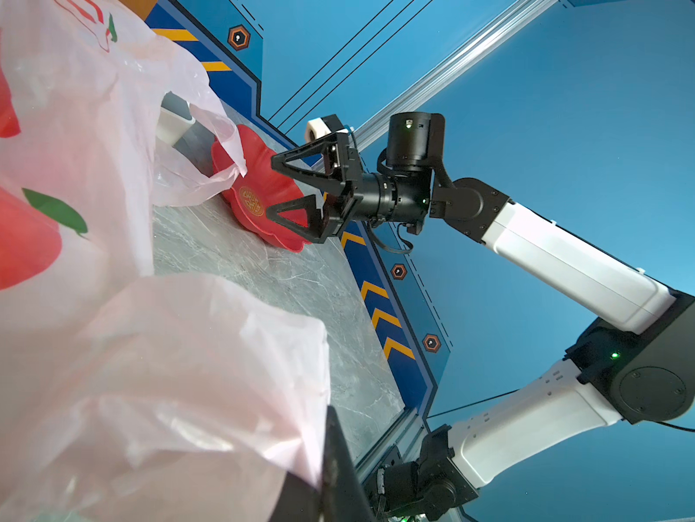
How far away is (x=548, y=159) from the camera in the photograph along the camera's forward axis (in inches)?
28.78

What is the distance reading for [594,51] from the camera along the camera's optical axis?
2.357 ft

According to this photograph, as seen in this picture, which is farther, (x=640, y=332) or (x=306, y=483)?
(x=640, y=332)

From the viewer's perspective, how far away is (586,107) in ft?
2.34

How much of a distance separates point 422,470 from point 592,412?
21.8 cm

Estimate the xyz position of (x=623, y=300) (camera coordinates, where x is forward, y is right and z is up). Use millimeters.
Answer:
(327, 278, -38)

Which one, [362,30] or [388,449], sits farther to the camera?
[362,30]

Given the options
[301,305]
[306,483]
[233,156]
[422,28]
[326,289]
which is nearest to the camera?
[306,483]

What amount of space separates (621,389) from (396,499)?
31.6 cm

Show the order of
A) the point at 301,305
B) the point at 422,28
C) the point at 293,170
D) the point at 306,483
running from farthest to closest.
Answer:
the point at 422,28, the point at 301,305, the point at 293,170, the point at 306,483

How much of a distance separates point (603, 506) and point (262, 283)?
76.4 cm

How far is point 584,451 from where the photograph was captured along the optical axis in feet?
2.10

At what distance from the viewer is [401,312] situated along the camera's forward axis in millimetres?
840

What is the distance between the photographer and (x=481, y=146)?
80.2cm

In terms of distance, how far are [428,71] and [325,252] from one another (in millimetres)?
566

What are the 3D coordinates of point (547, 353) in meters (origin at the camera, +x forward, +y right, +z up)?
(0.693, 0.436, -0.189)

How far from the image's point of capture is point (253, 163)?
0.57 meters

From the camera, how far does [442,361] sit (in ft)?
2.57

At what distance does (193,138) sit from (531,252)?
51.2cm

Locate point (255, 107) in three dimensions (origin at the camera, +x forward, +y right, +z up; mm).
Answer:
(704, -233, 356)

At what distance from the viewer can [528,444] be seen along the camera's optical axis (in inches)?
14.85

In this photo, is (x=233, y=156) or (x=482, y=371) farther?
(x=482, y=371)

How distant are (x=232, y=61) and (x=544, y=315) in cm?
85.8
